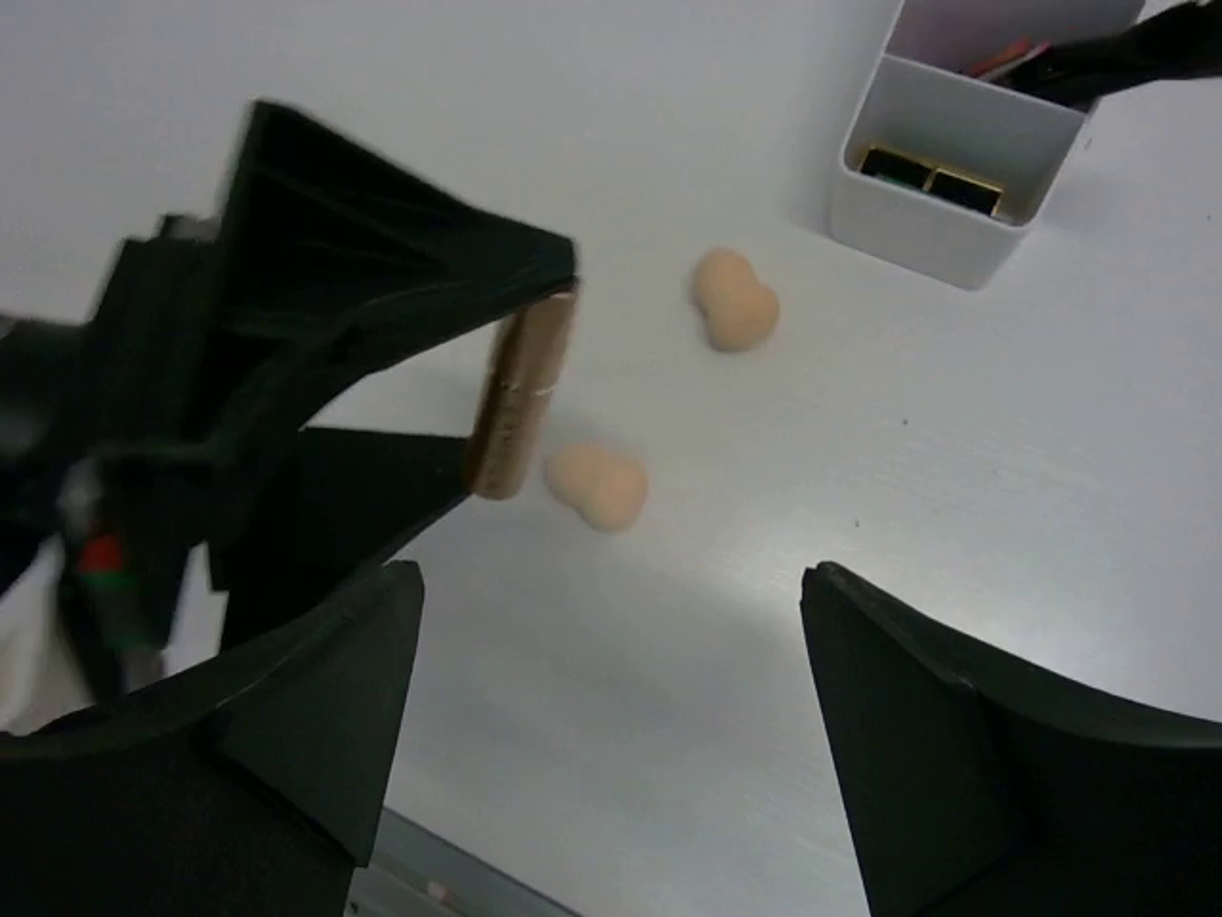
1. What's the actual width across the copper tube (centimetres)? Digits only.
1.8
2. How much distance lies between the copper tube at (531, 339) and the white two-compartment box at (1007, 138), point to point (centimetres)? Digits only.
28.1
